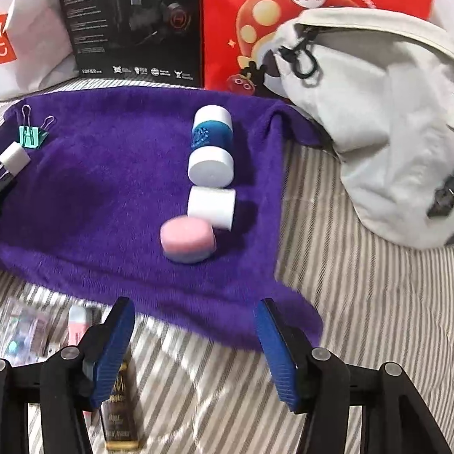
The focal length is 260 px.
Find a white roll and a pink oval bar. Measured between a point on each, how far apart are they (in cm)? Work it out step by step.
White roll: at (211, 208), depth ≈ 17.6 cm
Pink oval bar: at (188, 239), depth ≈ 15.6 cm
Gap in the image plane ≈ 2.6 cm
Depth gap = 17.6 - 15.6 = 2.0 cm
Straight-line distance = √(gap in the image plane² + depth gap²) = √(2.6² + 2.0²) = 3.3 cm
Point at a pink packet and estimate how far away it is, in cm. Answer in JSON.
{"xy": [79, 321], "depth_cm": 15.9}
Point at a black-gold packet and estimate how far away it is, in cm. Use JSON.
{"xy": [121, 417], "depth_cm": 13.0}
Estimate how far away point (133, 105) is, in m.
0.253
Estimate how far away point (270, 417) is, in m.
0.135
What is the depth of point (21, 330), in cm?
14.3
